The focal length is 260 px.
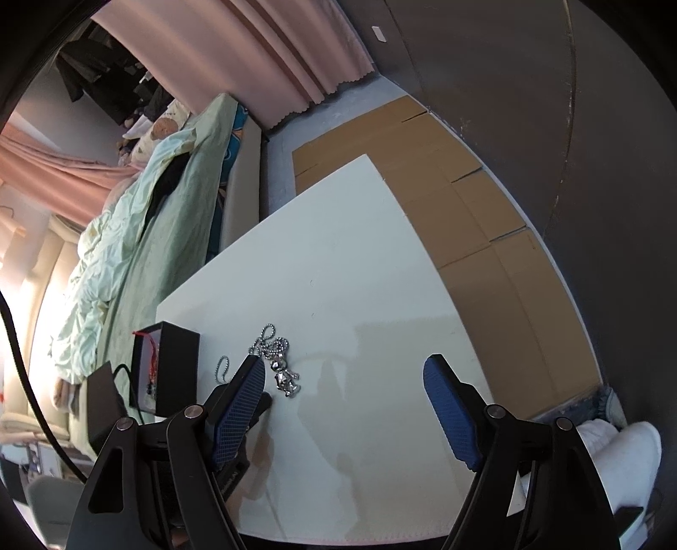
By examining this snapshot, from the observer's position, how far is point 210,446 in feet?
0.201

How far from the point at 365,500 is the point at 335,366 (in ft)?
0.355

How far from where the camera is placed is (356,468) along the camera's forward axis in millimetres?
156

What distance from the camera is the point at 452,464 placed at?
12.7 centimetres

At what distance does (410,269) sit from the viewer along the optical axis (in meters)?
0.191

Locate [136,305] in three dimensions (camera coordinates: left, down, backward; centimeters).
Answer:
(47.6, 3.2, -46.3)

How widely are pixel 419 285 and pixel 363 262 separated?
0.175 ft

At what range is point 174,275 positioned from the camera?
18.04 inches

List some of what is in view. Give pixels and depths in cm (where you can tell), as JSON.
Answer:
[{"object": "green quilt", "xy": [125, 231], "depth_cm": 59.1}, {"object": "box", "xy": [173, 364], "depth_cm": 24.5}, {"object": "necklace pendant", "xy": [284, 375]}]

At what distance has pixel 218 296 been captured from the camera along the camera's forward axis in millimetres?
300

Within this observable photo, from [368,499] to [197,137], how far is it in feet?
3.668

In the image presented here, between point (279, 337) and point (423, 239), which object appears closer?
point (279, 337)

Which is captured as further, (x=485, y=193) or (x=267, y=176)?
(x=267, y=176)

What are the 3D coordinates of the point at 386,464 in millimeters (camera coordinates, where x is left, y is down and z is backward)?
(-30, 118, -148)

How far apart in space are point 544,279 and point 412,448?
56.4cm

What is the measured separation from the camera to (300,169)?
3.531ft

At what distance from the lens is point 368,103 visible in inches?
41.87

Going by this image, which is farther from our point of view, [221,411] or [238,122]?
[238,122]
